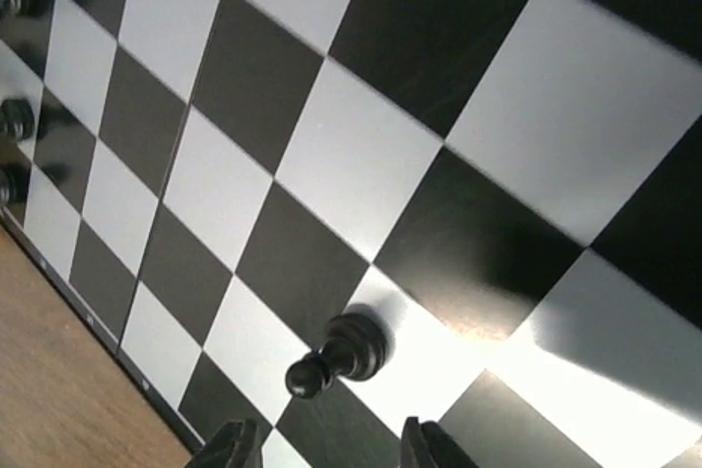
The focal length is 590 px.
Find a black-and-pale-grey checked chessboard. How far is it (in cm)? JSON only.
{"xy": [495, 115], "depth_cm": 10.3}
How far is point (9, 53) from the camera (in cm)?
19.9
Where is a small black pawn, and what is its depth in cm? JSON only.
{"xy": [355, 349], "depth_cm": 12.8}
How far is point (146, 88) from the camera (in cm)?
15.9
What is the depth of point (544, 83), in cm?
9.7
